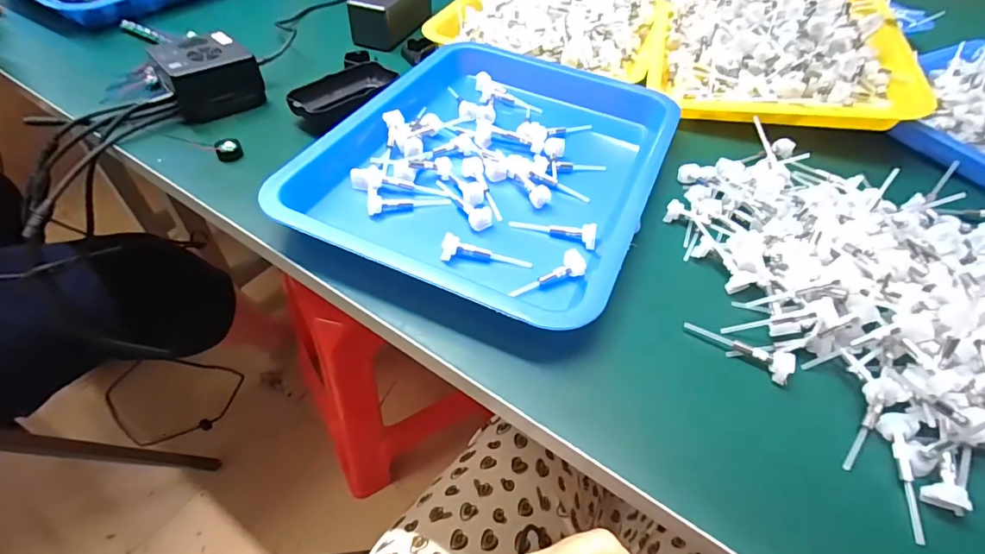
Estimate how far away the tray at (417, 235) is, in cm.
43.0
